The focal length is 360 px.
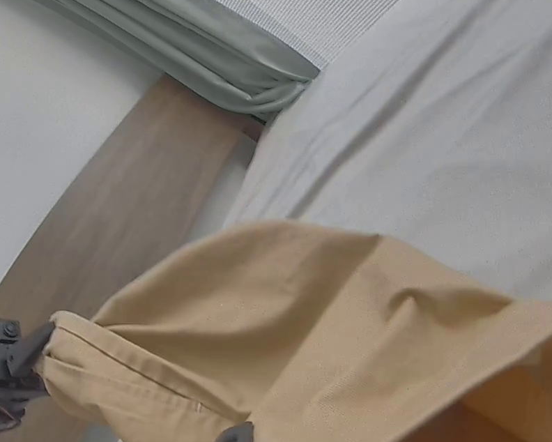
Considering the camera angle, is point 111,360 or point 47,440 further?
point 47,440

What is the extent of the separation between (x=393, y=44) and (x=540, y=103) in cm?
53.9

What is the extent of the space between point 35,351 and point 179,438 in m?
0.17

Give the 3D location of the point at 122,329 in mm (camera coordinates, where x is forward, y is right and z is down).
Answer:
(241, -111, 78)

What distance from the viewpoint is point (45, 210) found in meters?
0.98

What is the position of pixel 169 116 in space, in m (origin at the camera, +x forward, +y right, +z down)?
(1.280, -0.393, -0.391)

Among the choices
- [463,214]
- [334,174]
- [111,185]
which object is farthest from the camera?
[111,185]

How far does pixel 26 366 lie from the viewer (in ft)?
0.87

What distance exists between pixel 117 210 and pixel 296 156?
582mm

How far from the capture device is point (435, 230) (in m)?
0.35

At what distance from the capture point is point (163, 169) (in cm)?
119.4

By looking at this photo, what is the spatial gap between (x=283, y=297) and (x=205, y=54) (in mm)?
1236

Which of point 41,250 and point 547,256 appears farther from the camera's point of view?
point 41,250

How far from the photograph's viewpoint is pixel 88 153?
1.12 metres

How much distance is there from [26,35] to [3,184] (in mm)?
679

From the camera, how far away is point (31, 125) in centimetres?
105.1

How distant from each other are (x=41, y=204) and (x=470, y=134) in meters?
1.11

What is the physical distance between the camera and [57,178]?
1.04 m

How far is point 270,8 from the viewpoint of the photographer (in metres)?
1.23

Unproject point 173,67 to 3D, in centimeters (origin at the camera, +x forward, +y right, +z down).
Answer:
(128.2, -38.4, -58.5)

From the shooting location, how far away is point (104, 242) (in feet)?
3.29

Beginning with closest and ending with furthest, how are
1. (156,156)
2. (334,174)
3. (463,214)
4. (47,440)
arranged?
(463,214)
(334,174)
(47,440)
(156,156)

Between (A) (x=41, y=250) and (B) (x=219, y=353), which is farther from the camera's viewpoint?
(A) (x=41, y=250)
